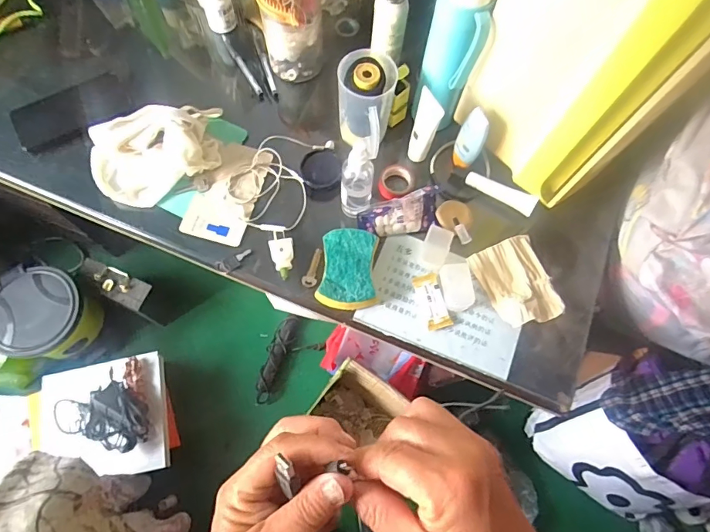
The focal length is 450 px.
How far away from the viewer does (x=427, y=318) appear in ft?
1.918

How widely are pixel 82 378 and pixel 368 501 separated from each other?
3.692 feet

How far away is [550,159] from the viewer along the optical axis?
21.52 inches

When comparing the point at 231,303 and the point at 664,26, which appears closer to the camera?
the point at 664,26

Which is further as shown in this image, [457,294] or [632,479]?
[632,479]

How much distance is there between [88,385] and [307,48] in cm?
99.5

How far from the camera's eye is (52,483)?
2.542 feet

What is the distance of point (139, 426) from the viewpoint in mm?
1092

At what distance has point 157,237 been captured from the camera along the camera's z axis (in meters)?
0.633

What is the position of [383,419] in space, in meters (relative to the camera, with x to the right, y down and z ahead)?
(0.083, 0.442, 1.279)

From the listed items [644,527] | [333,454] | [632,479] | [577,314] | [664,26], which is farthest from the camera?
[644,527]

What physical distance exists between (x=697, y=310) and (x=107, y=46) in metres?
1.327

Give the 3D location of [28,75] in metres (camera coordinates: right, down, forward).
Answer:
(-0.689, -0.402, 0.942)

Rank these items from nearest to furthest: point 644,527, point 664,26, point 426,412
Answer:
1. point 426,412
2. point 664,26
3. point 644,527

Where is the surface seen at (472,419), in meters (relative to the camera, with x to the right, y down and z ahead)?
(0.336, 0.437, 1.270)

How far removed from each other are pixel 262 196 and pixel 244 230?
5.9 centimetres

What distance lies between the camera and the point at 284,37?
65.8 cm

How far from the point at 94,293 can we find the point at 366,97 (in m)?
1.062

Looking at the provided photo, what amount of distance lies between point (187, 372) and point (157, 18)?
943 mm

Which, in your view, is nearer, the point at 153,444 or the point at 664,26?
the point at 664,26

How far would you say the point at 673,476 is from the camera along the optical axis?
3.186 ft

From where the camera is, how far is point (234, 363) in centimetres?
136.4

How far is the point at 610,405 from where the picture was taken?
2.286ft
